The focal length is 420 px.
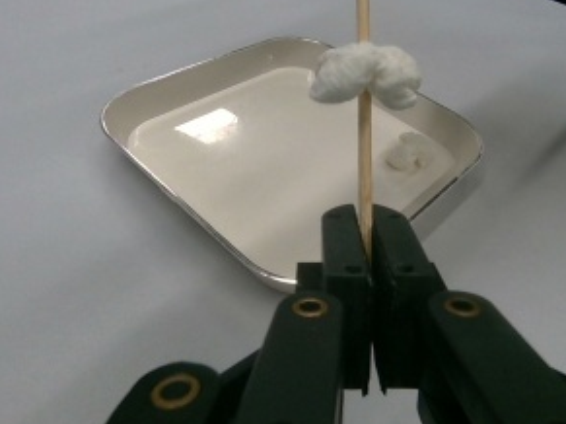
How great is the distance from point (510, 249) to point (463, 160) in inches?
2.15

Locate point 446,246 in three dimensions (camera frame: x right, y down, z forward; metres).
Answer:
(0.074, 0.015, 0.186)

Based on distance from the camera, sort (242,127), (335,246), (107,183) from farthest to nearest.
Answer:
(242,127)
(107,183)
(335,246)

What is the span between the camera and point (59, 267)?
0.545 ft

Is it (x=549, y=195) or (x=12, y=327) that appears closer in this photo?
(x=12, y=327)

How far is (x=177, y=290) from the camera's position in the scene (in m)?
0.16

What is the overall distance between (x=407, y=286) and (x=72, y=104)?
0.23 m

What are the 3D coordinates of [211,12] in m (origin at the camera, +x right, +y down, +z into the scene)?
(-0.056, -0.157, 0.338)

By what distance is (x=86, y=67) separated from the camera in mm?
267

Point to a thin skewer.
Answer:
[364,158]

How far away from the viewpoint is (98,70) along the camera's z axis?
264mm

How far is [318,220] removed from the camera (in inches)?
7.43

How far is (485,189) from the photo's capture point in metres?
0.21

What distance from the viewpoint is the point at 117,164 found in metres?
0.21

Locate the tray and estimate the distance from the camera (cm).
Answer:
[197, 84], 24.2 cm

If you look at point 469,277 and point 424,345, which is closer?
point 424,345

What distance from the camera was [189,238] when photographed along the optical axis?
0.18 m

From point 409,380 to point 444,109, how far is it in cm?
18.9

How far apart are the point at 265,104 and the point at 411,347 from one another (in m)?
0.20
